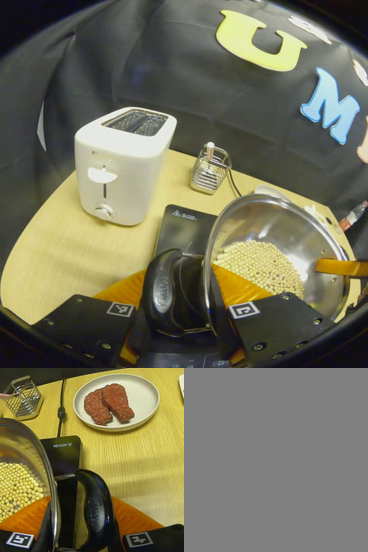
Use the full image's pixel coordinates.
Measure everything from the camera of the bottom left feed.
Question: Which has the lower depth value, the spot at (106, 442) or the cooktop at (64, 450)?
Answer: The cooktop at (64, 450).

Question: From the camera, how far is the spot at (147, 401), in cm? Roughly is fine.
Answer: 31 cm.

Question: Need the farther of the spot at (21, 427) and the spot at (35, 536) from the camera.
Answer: The spot at (21, 427).

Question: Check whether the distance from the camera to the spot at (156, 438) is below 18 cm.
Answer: No.

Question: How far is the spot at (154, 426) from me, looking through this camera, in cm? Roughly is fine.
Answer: 29 cm.

